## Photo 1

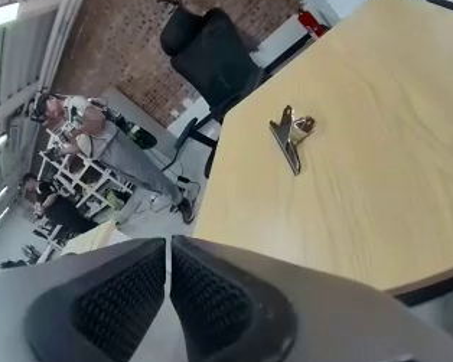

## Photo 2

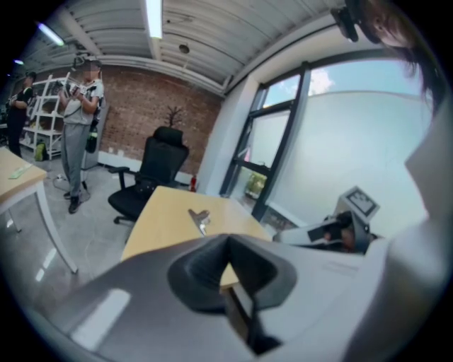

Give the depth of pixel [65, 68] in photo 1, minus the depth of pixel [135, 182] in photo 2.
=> 1.72 m
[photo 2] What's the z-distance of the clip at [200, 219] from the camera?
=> approximately 0.45 m
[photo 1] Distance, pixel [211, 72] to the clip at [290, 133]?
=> approximately 0.99 m
